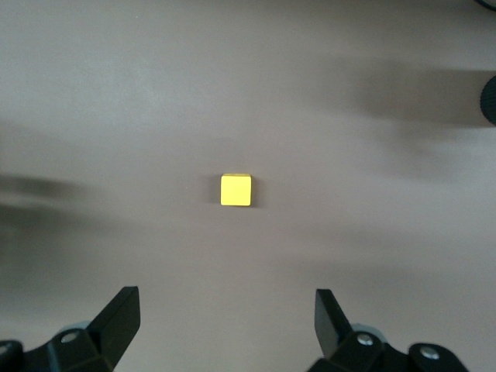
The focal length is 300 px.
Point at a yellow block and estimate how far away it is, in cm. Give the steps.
Position in the image: (235, 190)
Opposite edges: (236, 173), (236, 206)
Apparent size = 206 − 173 = 33 px
Real size ≈ 5.4 cm
Depth = focal length × real size / apparent size = 300 × 5.4 / 33 = 49.1 cm
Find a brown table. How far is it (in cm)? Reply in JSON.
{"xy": [365, 194], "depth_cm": 53.9}
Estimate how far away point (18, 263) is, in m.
0.578
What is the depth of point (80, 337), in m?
0.106
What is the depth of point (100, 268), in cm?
57.4
